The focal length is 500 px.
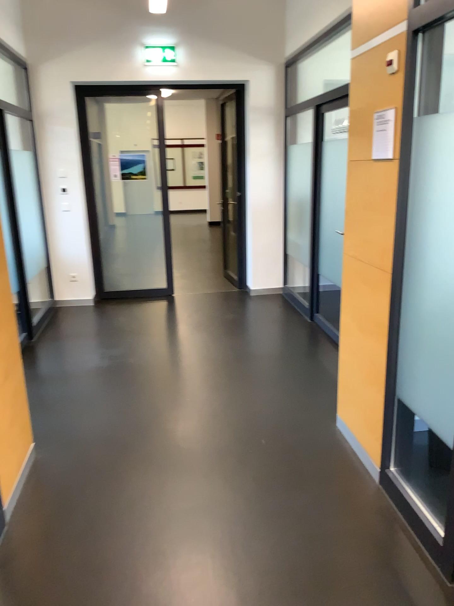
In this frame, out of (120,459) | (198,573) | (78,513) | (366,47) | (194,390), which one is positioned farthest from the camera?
(194,390)

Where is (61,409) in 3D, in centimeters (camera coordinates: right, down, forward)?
(-110, 76, 338)

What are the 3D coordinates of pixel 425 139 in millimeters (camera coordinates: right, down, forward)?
(818, -641, 2061)

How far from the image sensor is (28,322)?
116 inches

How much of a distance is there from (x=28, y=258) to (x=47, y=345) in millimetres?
811

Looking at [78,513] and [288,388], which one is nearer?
[78,513]

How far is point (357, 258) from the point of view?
2457 millimetres

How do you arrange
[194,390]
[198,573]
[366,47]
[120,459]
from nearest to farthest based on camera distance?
[198,573] → [366,47] → [120,459] → [194,390]

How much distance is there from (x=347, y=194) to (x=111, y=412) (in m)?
2.06

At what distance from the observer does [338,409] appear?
9.07ft

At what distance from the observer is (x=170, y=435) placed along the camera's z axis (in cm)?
303

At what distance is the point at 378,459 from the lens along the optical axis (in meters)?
2.56

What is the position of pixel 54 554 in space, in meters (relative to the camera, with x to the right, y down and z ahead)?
(-0.72, 1.09, 2.12)

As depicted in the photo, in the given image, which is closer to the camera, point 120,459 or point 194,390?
point 120,459

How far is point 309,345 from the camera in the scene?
4.37m

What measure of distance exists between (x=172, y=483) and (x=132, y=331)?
241 cm

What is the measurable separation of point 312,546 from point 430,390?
834 millimetres

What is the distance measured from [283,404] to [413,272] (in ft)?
4.95

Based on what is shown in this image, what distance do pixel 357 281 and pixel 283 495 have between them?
3.63 feet

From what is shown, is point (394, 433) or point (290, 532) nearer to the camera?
point (290, 532)

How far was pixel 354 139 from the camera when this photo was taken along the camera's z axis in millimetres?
2293

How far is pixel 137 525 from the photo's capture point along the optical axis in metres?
2.28

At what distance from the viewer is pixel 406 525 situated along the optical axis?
220 centimetres
